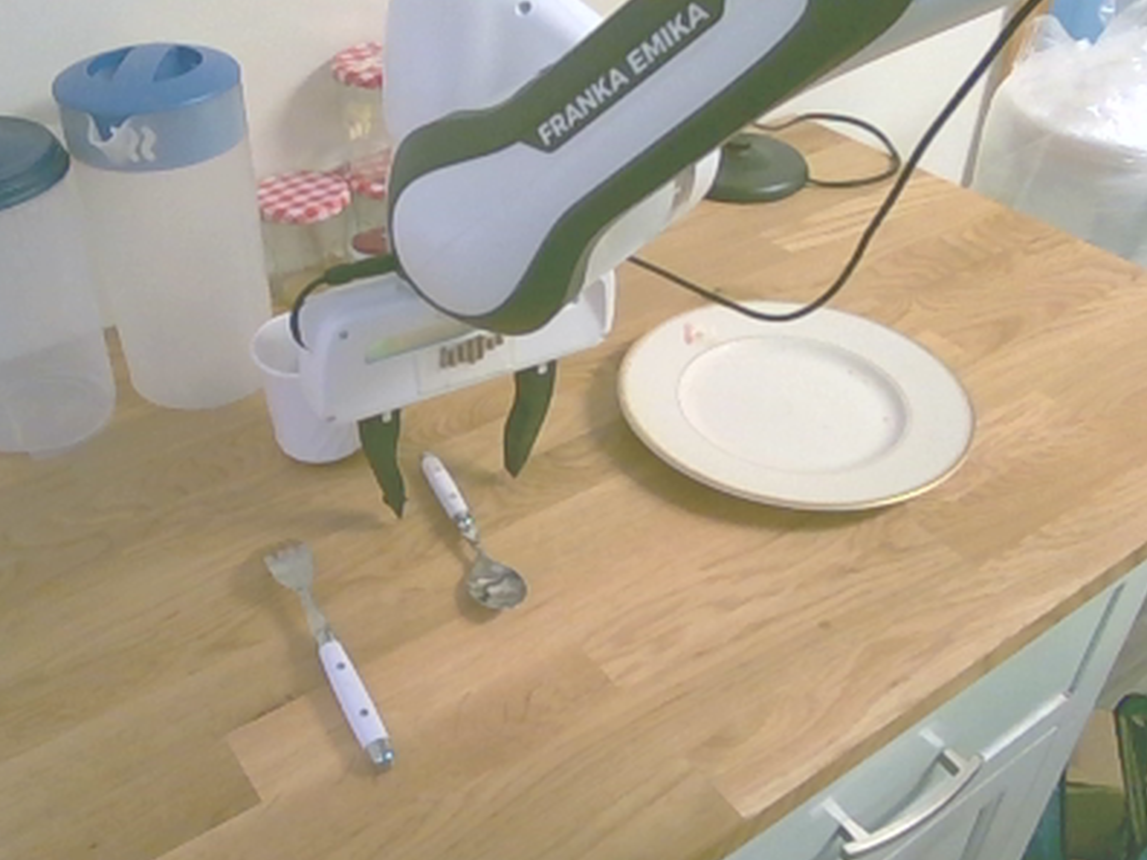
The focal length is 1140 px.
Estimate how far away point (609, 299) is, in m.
0.70
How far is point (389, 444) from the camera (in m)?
0.70
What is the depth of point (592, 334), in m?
0.72
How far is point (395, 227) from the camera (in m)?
0.49
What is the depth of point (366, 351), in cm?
64.1
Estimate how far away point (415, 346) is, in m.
0.66
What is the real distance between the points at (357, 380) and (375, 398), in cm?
1.9
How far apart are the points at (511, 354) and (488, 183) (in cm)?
24.7
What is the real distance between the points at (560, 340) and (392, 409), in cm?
11.4
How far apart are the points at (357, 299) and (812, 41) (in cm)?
31.7
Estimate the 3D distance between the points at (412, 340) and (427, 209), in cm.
18.7
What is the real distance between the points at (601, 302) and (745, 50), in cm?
32.4
